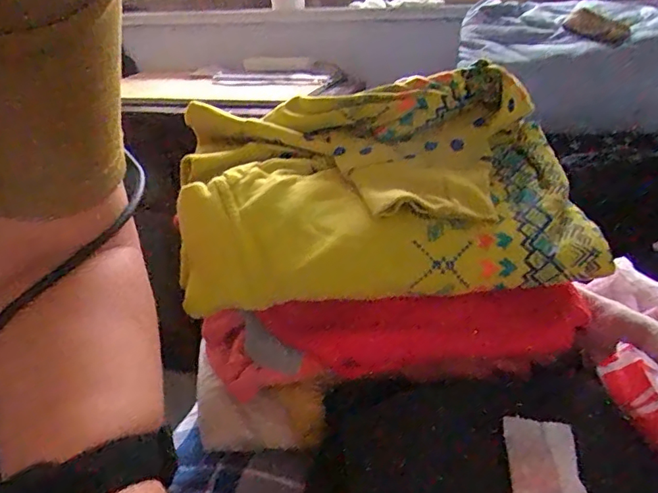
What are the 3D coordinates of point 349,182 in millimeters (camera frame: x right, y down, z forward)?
(14, -46, 376)

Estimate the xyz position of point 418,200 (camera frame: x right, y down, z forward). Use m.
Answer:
(0.057, -0.029, 0.338)

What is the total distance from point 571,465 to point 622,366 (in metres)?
0.075

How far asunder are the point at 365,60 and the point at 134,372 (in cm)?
142.2

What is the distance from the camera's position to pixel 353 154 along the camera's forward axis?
1.291 feet

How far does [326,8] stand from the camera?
1.686 meters

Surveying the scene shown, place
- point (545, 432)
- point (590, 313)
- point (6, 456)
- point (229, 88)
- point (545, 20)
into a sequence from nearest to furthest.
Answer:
point (6, 456)
point (545, 432)
point (590, 313)
point (545, 20)
point (229, 88)

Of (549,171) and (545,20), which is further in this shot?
(545,20)

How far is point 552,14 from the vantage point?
1.209 meters

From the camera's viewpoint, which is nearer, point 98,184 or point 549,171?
point 98,184

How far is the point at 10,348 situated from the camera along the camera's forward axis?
0.817 feet

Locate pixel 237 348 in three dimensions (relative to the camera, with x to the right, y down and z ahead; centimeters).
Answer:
(-6.7, 7.5, 38.8)

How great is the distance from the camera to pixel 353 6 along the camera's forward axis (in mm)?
1564

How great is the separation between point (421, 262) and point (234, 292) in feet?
0.384

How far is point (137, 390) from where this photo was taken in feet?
0.824

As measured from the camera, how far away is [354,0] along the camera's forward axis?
154.1cm

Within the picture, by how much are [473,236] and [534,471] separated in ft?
0.465

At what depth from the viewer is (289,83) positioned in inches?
53.49

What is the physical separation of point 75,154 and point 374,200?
18.4cm

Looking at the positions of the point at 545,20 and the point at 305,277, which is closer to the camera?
the point at 305,277

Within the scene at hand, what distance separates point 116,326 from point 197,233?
3.64 inches

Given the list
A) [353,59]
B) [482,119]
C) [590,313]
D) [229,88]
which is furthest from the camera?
[353,59]

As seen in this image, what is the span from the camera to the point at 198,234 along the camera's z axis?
338 millimetres
